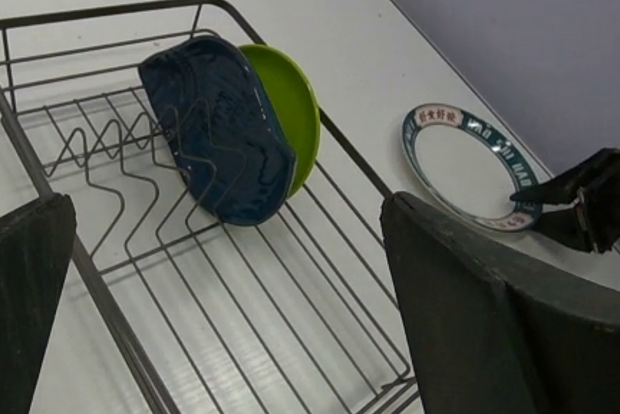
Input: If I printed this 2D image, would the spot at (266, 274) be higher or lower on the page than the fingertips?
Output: Lower.
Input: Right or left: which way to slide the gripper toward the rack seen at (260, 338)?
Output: Right.
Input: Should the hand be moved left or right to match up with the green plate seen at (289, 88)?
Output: Right.
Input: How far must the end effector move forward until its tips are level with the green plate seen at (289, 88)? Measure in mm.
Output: 259 mm.
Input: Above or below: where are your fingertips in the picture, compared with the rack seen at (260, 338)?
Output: Above.
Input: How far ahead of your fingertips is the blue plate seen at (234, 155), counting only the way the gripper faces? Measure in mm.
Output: 201 mm.
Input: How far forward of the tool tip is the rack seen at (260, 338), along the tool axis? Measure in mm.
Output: 77 mm.
